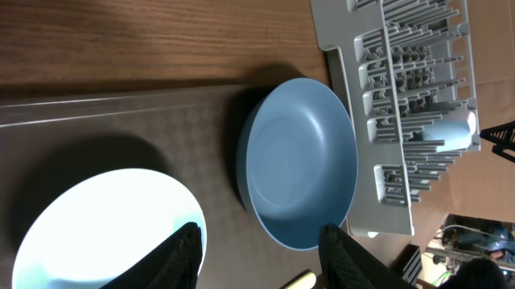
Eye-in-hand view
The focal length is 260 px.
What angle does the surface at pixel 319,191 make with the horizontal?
~50 degrees
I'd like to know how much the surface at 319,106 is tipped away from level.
~61 degrees
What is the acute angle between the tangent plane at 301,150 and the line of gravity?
~87 degrees
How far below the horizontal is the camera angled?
~50 degrees
